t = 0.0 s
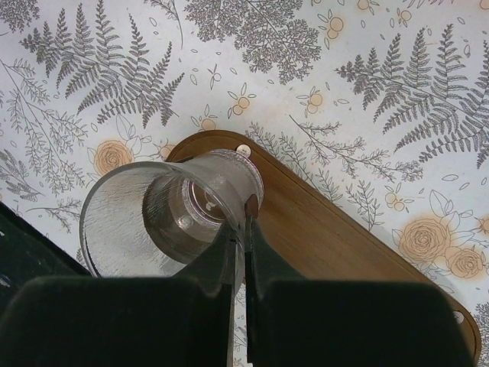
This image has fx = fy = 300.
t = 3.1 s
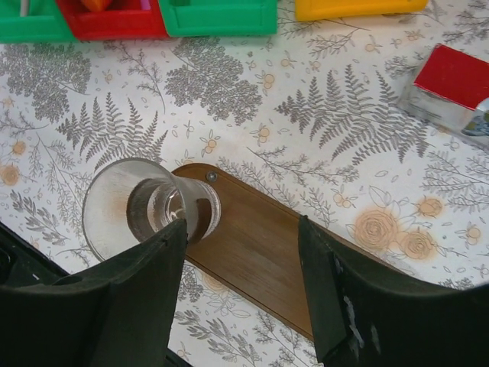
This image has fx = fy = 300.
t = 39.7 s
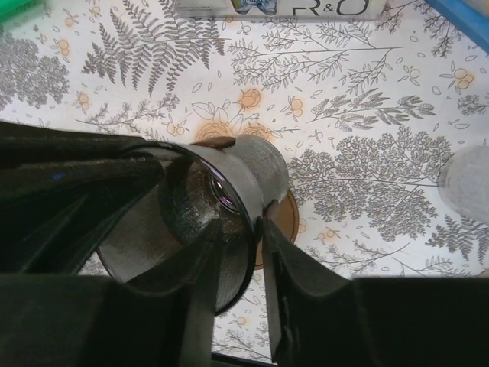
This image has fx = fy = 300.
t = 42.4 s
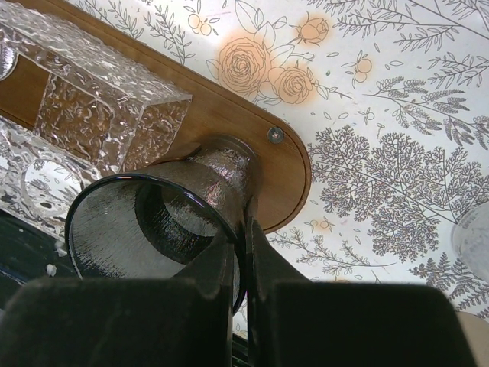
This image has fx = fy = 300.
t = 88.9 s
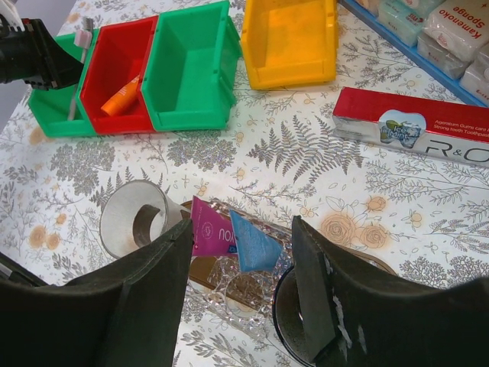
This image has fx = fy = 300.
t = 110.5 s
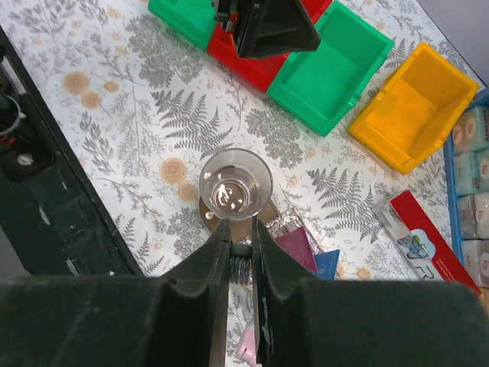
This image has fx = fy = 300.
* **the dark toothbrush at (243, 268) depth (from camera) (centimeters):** 12.2
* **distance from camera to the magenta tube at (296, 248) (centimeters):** 31.2
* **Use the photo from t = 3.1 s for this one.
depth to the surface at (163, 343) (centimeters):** 10.6
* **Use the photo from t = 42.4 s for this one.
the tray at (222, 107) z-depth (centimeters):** 21.2
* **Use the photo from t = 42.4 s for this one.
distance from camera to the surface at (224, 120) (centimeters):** 21.5
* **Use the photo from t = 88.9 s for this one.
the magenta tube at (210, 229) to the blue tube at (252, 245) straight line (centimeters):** 3.9
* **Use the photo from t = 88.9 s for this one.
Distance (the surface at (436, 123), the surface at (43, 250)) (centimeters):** 61.0
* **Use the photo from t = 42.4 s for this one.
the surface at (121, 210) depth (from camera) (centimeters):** 15.2
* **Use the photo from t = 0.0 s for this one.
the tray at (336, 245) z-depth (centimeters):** 24.5
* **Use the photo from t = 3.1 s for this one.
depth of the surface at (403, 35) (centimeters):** 30.3
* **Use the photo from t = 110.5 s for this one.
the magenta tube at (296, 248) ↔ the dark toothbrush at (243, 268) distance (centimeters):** 20.0
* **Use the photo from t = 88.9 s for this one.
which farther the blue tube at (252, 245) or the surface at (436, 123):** surface at (436, 123)
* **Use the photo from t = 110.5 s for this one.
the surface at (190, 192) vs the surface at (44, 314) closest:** surface at (44, 314)
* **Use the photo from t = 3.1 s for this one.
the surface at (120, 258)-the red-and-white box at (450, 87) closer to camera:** surface at (120, 258)
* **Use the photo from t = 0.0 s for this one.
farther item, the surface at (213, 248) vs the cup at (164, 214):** cup at (164, 214)
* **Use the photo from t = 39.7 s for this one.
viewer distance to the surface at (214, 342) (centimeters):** 33.7
